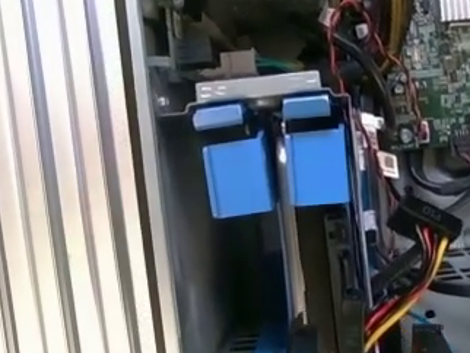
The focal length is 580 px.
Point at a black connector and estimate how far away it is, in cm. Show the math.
Location: (413, 213)
Edge pixels: (396, 210), (457, 237)
Apparent size = √((457 - 396)² + (237 - 210)²) = 67 px
Physical size ≈ 2.3 cm
Depth = focal length × physical size / apparent size = 580 × 2.3 / 67 = 19.9 cm
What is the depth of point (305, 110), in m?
0.201
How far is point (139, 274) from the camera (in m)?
0.364
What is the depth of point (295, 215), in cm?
21.2
